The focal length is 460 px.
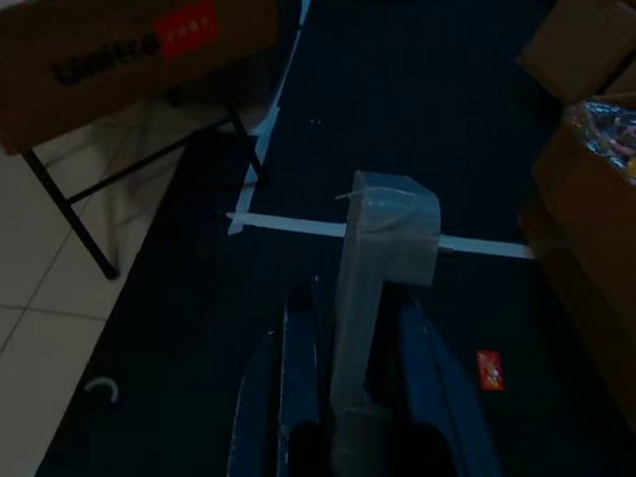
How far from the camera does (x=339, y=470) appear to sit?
70 mm

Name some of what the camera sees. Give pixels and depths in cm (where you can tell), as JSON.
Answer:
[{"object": "small red scrap", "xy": [491, 369], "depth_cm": 80.5}, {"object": "small white ring", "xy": [102, 389]}]

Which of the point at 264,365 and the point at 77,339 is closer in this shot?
the point at 264,365

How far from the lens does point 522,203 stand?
101.4 centimetres

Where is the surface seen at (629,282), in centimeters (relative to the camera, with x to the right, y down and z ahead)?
(44.1, 6.2, 66.9)

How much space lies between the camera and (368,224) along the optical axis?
0.07m

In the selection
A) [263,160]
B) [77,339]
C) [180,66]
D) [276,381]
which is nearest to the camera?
[276,381]

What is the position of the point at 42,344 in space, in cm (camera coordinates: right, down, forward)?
(-50.8, 19.5, 85.1)

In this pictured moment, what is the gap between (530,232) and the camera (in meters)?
0.92

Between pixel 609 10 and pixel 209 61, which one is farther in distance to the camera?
pixel 609 10

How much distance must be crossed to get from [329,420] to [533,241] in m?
0.95

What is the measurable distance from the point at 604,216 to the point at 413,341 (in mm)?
738

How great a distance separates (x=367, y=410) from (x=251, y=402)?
0.02 metres

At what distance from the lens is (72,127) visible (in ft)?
2.04

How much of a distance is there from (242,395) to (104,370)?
0.84m

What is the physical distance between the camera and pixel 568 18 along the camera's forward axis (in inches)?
43.04

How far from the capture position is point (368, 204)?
7.5cm

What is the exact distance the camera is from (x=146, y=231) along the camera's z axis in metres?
0.98
